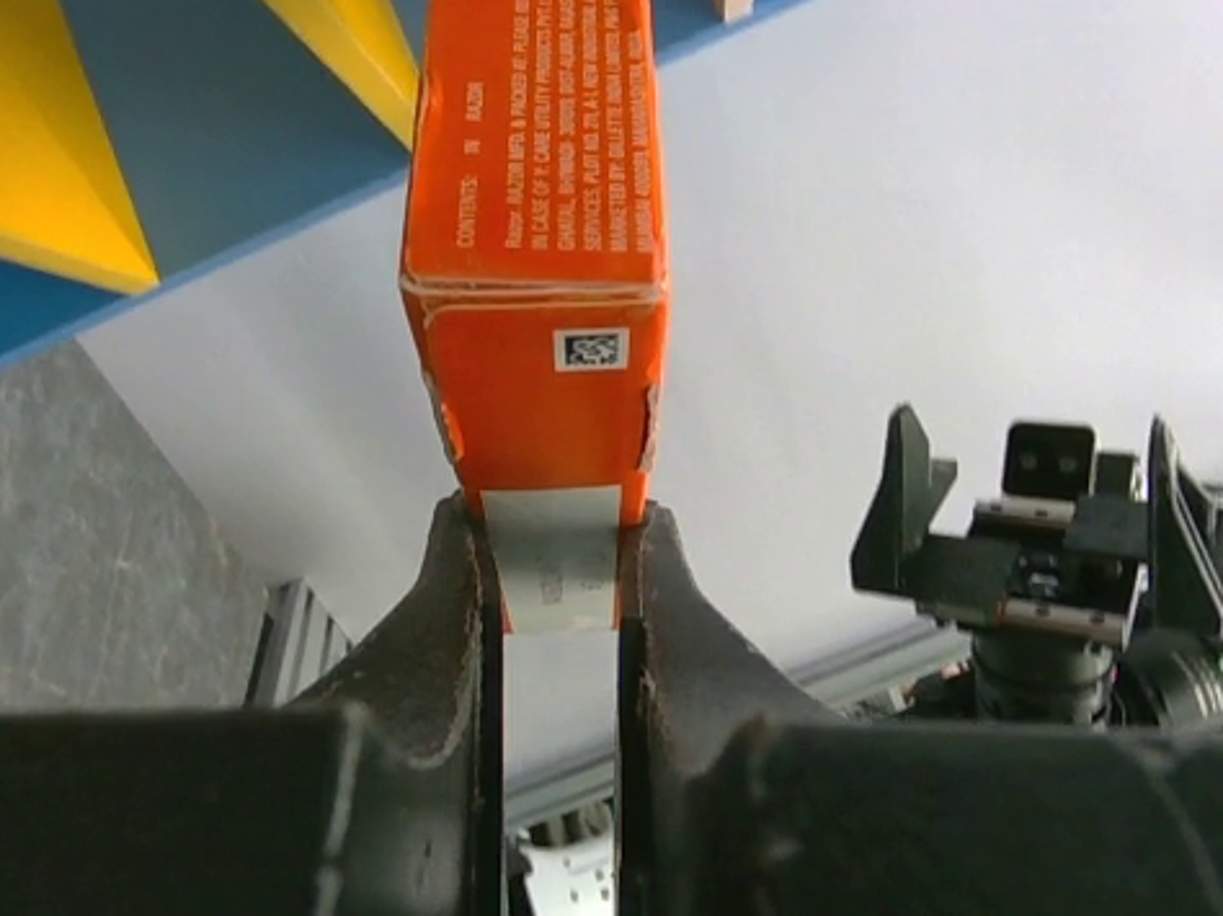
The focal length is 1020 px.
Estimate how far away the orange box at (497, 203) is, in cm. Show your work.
Real size ≈ 2.3 cm
Edge pixels: (408, 203), (661, 203)
Size in pixels = 661 − 408 = 253 px
Distance = focal length × real size / size in pixels = 1020 × 2.3 / 253 = 9.3 cm
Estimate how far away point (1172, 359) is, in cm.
76.8
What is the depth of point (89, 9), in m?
0.432
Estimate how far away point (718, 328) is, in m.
0.711
